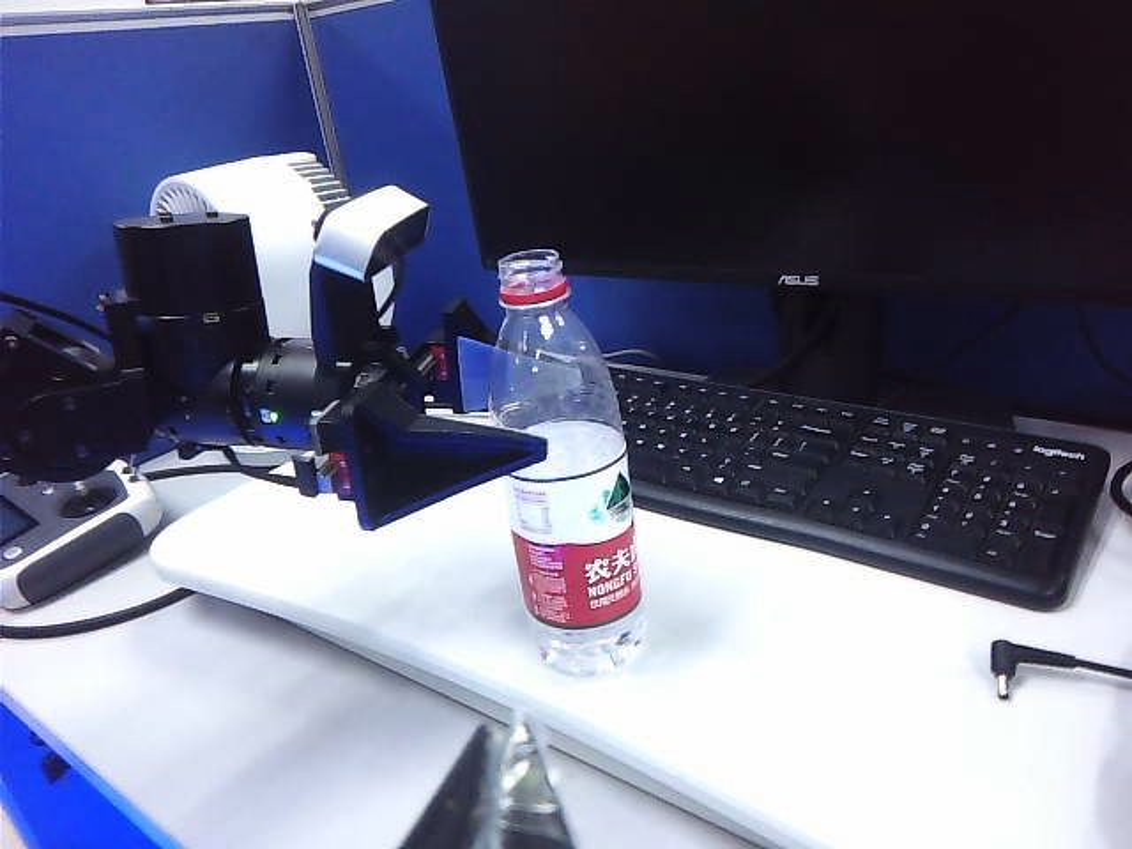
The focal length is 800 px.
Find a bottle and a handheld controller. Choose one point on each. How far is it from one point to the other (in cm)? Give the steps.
Bottle: at (570, 513), depth ≈ 37.8 cm
Handheld controller: at (62, 531), depth ≈ 67.0 cm
Gap in the image plane ≈ 42.6 cm
Depth gap = 67.0 - 37.8 = 29.2 cm
Total distance = sqrt(gap in the image plane^2 + depth gap^2) = sqrt(42.6^2 + 29.2^2) = 51.6 cm
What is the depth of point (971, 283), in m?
0.506
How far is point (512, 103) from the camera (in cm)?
64.8
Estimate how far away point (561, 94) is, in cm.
61.7
